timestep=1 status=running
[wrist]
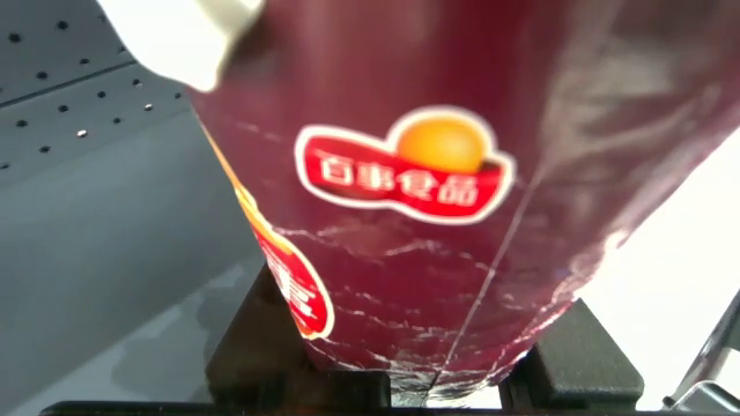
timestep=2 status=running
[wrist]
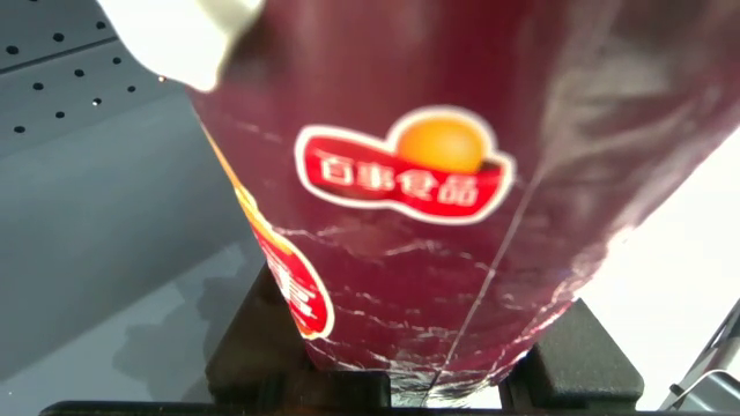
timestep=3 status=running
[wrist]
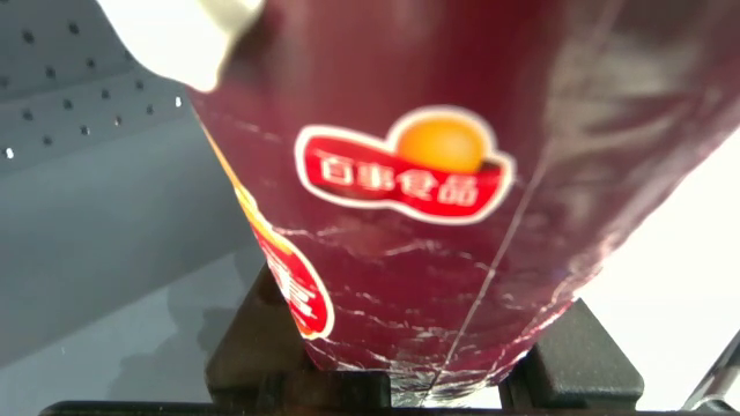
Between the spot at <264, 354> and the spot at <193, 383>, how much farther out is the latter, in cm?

Roughly 14.1 cm.

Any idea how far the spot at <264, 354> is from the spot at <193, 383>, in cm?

Roughly 17.6 cm.

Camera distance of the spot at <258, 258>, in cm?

Roughly 26.9 cm.

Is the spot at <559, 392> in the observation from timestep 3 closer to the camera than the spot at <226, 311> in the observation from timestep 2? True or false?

True.

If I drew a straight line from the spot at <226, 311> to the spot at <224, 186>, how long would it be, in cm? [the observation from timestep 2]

Roughly 9.4 cm.

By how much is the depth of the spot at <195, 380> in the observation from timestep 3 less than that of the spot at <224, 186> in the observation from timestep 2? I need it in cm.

6.3 cm.

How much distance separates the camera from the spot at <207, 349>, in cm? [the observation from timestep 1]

Roughly 22.6 cm.

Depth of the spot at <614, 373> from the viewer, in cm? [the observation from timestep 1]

Roughly 6.9 cm.

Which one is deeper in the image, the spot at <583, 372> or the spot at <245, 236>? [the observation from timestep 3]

The spot at <245, 236>.

